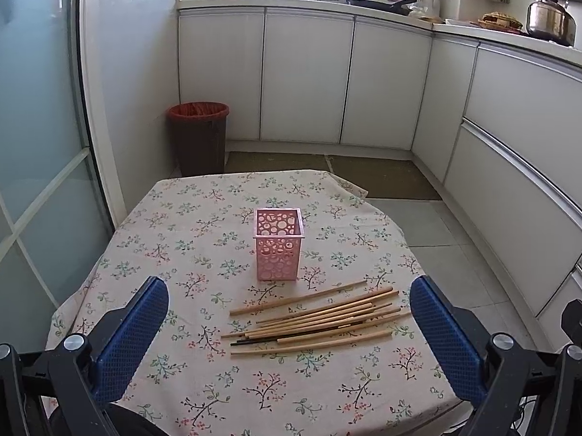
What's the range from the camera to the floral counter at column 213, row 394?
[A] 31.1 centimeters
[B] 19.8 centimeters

A

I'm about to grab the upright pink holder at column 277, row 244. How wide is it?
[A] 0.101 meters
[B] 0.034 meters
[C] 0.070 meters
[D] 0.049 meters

C

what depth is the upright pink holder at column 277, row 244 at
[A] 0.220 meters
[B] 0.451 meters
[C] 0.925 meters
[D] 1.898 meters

B

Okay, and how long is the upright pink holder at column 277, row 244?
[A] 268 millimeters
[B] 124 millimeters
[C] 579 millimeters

B

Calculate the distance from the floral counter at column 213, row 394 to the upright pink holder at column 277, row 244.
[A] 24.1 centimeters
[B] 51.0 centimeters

A

